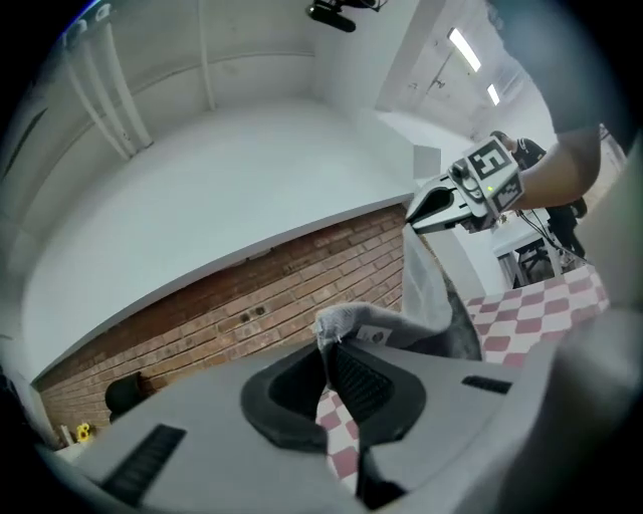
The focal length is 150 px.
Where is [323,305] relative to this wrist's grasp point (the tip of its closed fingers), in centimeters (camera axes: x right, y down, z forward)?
(-1.4, 14.7, 54.4)

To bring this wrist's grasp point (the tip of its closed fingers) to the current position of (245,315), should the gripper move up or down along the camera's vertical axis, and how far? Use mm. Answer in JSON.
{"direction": "down", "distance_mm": 181}

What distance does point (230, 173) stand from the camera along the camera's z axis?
647mm

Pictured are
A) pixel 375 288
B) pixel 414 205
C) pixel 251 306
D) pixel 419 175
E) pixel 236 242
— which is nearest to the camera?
pixel 414 205

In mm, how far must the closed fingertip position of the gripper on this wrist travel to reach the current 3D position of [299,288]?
570

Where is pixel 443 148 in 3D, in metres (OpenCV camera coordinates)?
(0.984, -0.932, 0.882)

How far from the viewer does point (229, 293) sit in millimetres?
594

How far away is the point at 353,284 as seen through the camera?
0.715 m

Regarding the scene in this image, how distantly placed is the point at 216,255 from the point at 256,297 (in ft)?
0.790

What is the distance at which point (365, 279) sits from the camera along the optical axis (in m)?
0.735

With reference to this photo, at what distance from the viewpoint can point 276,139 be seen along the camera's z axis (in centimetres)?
80.5

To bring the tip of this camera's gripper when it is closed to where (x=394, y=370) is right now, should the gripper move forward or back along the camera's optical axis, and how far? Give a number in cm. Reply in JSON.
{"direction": "back", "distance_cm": 5.2}

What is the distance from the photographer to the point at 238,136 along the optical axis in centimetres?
76.9

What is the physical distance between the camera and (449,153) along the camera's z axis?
0.863 metres

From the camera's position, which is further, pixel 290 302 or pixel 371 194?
pixel 371 194

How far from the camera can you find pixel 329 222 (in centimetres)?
70.8

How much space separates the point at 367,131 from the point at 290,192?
84.6cm

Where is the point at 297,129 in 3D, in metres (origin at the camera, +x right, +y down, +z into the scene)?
(-0.192, -0.960, 0.889)

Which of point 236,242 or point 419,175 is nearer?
point 236,242

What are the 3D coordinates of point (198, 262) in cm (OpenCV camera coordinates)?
(-48.1, 0.8, 48.2)

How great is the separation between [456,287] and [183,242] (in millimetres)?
1510

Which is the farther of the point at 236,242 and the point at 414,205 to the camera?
the point at 236,242

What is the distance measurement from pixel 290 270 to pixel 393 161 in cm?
96.6

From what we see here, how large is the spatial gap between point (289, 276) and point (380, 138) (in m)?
1.093

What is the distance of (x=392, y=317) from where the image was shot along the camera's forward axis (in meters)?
0.106

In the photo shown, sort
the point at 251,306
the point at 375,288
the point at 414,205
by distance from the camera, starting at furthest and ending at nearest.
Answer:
1. the point at 375,288
2. the point at 251,306
3. the point at 414,205

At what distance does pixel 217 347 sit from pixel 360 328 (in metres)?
0.701
